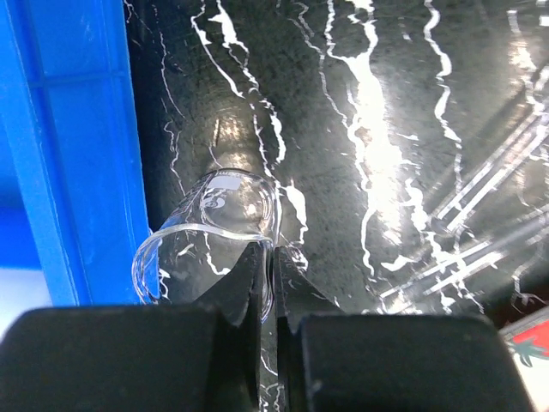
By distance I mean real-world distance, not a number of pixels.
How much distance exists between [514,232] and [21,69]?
0.252 m

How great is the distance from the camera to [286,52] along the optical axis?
6.59 inches

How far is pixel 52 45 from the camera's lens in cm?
10.9

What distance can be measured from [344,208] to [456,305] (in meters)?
0.112

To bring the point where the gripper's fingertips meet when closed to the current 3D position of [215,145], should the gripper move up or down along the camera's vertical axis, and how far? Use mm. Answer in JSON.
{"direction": "up", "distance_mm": 55}

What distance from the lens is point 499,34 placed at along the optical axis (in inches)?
6.30

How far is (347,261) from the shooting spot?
0.219m

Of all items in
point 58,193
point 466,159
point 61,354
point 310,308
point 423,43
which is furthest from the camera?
point 466,159

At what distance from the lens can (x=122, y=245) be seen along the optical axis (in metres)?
0.170

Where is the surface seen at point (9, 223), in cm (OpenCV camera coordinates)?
(-15.1, 0.8, 18.8)

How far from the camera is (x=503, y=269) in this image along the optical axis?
0.711ft

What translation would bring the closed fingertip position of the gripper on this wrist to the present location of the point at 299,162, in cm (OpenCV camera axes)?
(1.6, -4.6, 4.2)

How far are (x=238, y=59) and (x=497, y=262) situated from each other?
20.1cm

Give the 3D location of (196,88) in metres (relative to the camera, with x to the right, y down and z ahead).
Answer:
(-0.042, -0.064, 0.176)

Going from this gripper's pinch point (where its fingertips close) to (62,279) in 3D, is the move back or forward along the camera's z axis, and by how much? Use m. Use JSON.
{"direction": "back", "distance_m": 0.024}

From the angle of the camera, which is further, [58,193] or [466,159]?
[466,159]

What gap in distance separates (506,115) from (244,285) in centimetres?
16.9

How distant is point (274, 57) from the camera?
0.169m

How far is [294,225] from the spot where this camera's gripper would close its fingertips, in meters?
0.062

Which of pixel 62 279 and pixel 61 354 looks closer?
pixel 61 354

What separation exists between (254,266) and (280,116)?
0.096 m

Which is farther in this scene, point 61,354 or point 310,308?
point 310,308

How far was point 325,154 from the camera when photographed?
7.43 inches

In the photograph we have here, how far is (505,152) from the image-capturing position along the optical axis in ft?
0.603

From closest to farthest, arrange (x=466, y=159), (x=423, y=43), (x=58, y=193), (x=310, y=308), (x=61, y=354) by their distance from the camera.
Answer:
1. (x=61, y=354)
2. (x=310, y=308)
3. (x=58, y=193)
4. (x=423, y=43)
5. (x=466, y=159)

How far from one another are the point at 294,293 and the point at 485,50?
0.158 meters

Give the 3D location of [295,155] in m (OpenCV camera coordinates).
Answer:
(0.011, -0.030, 0.190)
